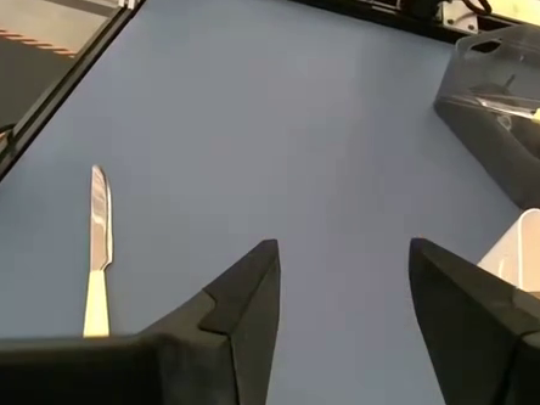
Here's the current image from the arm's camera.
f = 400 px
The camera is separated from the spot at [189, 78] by 46 centimetres.
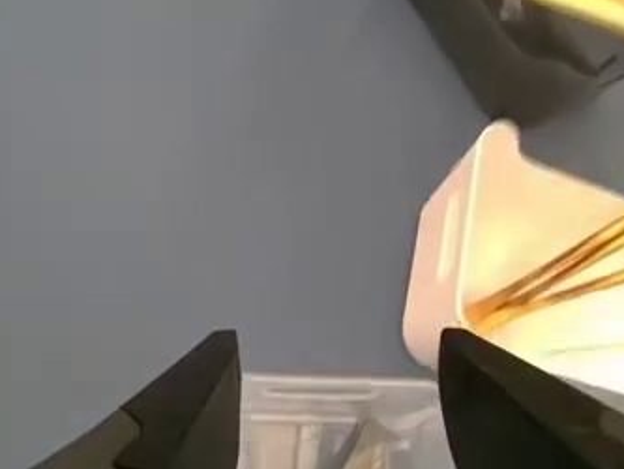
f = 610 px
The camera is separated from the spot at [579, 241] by 41 centimetres.
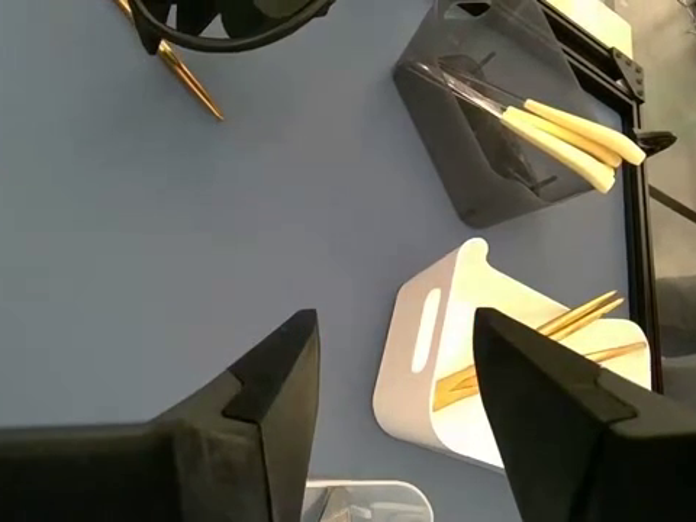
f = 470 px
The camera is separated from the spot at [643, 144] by 58 centimetres.
